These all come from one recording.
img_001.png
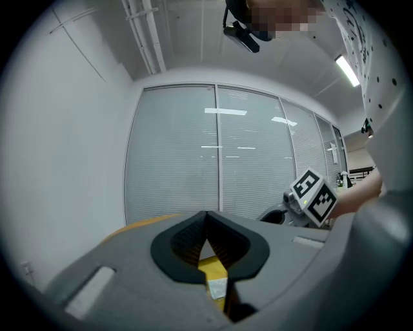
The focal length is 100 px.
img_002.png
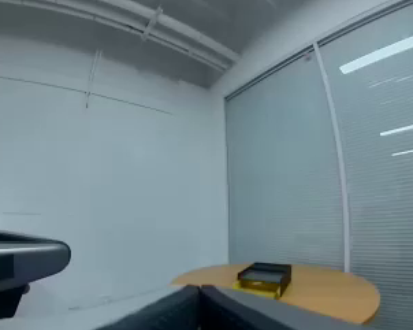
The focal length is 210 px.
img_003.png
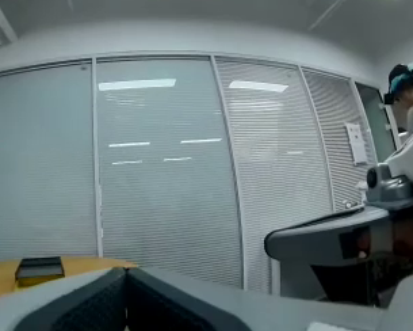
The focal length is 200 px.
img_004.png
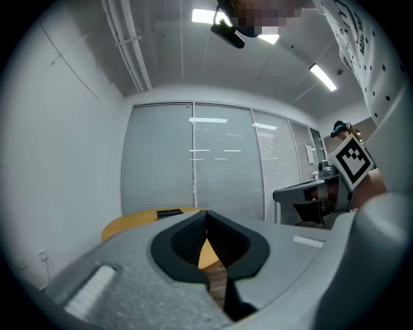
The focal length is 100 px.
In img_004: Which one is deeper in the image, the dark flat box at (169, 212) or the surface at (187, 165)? The surface at (187, 165).
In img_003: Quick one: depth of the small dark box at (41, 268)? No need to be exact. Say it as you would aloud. Sixty-four centimetres.
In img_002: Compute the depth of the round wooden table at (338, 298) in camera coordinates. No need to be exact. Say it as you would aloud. Sixty-four centimetres.
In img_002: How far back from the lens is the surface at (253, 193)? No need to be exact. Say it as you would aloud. One hundred eighty-one centimetres.
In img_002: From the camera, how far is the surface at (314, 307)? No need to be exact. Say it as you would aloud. Sixty centimetres.
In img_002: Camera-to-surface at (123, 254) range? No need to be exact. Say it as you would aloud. One hundred fifty-four centimetres.
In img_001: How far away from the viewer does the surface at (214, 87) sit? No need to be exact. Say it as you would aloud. One hundred nineteen centimetres.
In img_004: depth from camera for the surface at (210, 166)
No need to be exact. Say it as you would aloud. One hundred thirty-nine centimetres.
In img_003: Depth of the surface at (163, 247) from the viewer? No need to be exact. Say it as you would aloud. One hundred forty-four centimetres.
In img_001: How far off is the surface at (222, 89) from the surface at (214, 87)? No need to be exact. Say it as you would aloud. Eleven centimetres.
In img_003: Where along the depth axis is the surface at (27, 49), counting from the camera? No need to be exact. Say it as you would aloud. One hundred twenty-eight centimetres.
